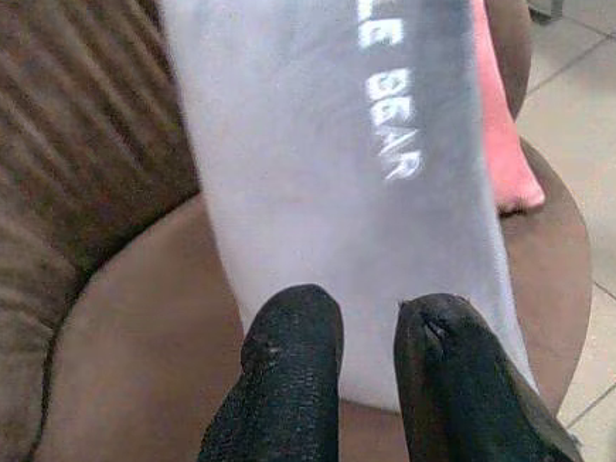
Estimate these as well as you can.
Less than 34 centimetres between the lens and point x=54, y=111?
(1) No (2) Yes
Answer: 1
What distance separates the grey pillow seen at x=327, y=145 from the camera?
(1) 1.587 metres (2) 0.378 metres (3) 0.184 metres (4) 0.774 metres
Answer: 2
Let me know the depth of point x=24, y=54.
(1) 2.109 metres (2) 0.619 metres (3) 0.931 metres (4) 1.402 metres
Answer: 2
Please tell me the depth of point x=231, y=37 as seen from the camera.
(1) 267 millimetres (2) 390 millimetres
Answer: 2
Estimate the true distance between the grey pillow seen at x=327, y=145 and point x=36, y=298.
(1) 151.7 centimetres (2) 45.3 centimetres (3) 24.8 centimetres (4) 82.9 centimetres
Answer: 2
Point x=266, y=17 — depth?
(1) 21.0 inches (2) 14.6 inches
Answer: 2
